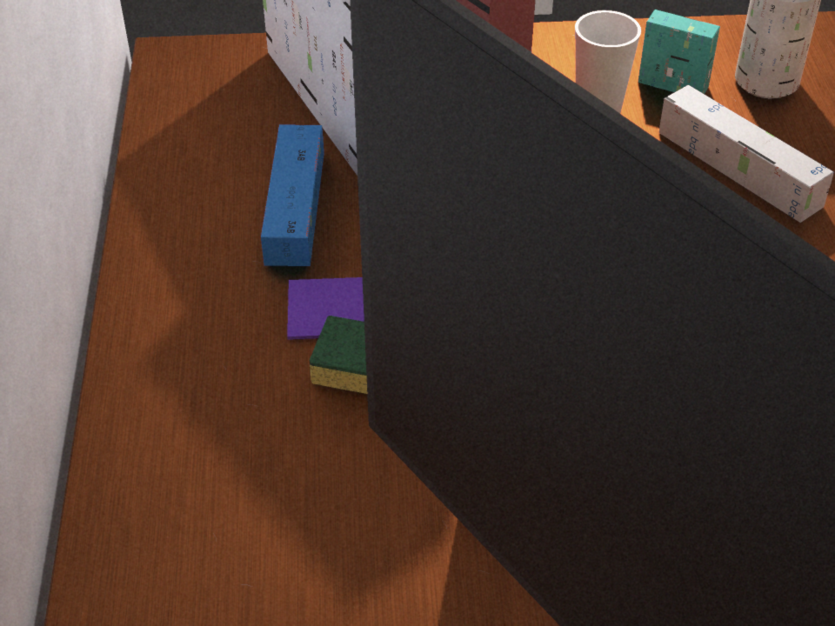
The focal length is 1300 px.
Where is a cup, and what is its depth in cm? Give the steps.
Position in the image: (605, 61)
Opposite edges: (575, 51), (631, 65)
Span in pixels = √((631 - 575)² + (65 - 51)²) = 58 px
Actual span ≈ 5.9 cm
Distance = focal length · actual span / span in pixels = 1300 · 5.9 / 58 = 132.2 cm
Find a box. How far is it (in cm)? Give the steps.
Position in the image: (745, 153)
Opposite edges: (663, 105), (825, 202)
Span in pixels = √((825 - 663)² + (202 - 105)²) = 189 px
Actual span ≈ 19.3 cm
Distance = focal length · actual span / span in pixels = 1300 · 19.3 / 189 = 132.8 cm
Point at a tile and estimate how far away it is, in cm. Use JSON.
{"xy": [322, 304], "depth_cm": 118.7}
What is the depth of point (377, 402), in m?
0.880
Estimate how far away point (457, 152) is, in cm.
65.0
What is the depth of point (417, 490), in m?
1.043
